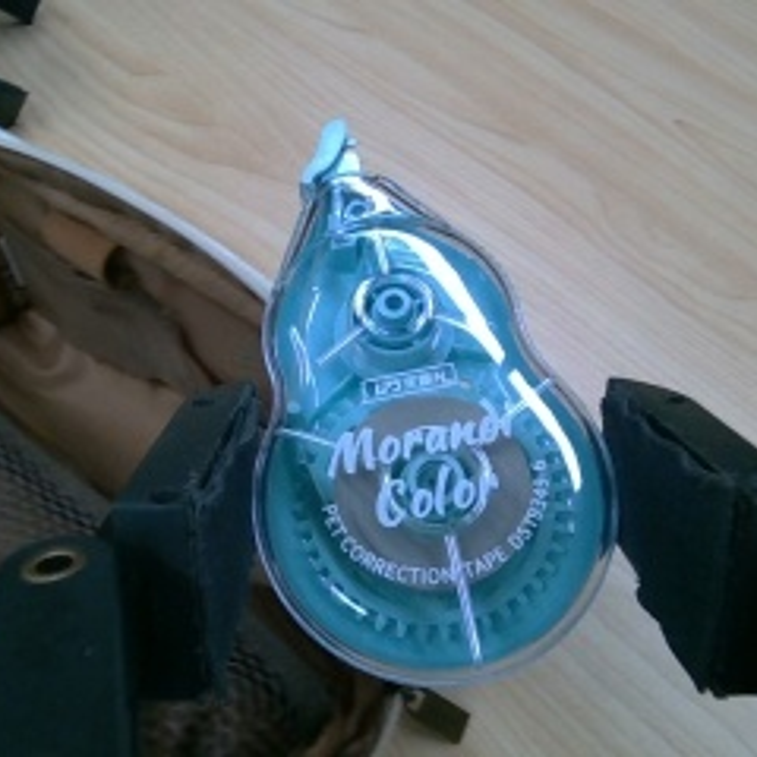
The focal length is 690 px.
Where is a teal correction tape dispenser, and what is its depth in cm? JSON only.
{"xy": [433, 484], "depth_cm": 7.9}
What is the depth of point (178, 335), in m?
0.22
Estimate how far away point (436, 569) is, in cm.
7.9
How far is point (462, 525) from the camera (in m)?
0.08
